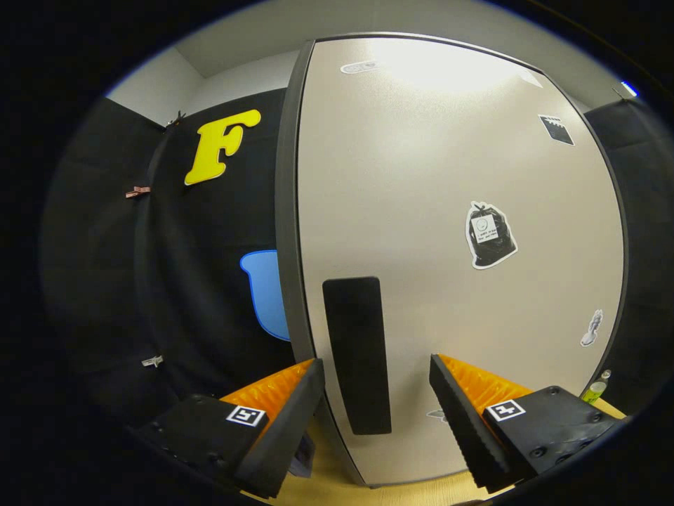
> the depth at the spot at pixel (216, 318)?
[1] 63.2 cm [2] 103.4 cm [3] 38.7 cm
1
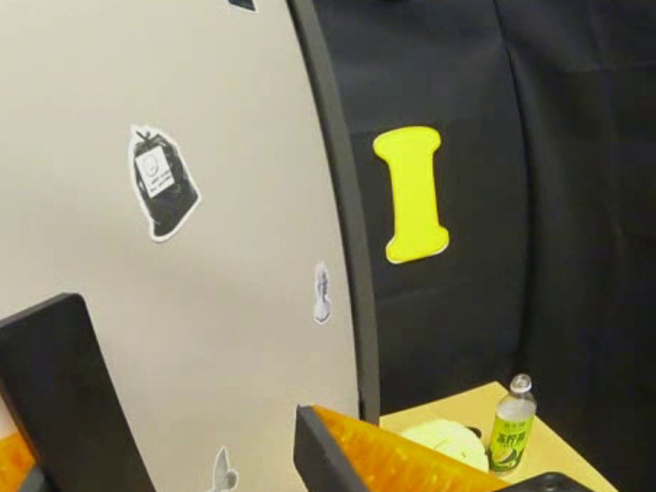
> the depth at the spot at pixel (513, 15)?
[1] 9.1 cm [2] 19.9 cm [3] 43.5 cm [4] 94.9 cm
4
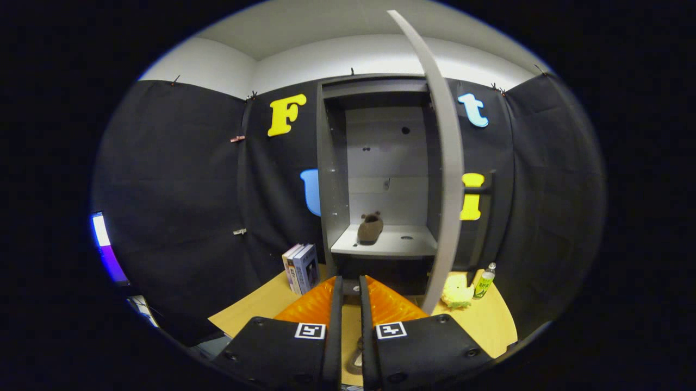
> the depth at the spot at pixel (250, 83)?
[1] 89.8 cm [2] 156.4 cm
1
